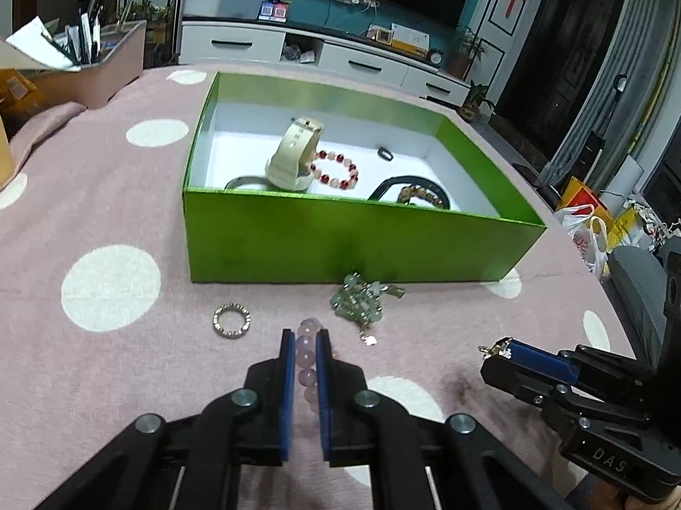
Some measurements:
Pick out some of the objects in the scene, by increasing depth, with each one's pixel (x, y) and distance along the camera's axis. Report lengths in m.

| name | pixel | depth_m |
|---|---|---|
| green box | [239, 236] | 0.163 |
| black ring | [435, 188] | 0.228 |
| red bead bracelet | [350, 183] | 0.290 |
| brown bead bracelet | [407, 193] | 0.298 |
| potted plant | [468, 47] | 1.763 |
| potted plant | [470, 110] | 2.143 |

